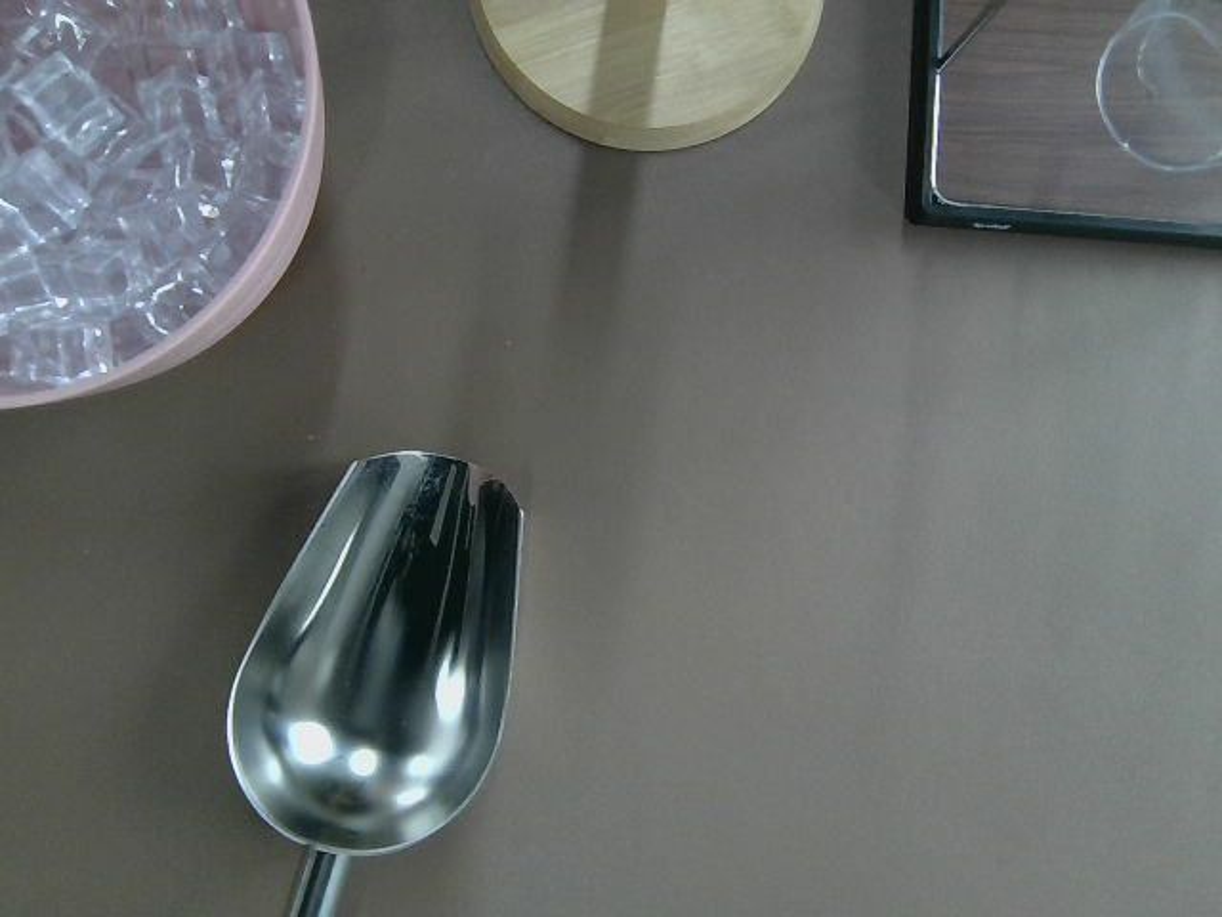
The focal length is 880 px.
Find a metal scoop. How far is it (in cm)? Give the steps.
Location: (371, 686)
Edge pixels: (300, 843), (484, 474)
Span in pixels = √((484 − 300)² + (843 − 474)²) = 412 px
Real span ≈ 14.8 cm
Distance from the camera = focal length × real span ÷ span in pixels = 880 × 14.8 ÷ 412 = 31.6 cm
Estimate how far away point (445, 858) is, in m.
0.353
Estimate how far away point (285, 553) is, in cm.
35.6
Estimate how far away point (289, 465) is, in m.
0.358
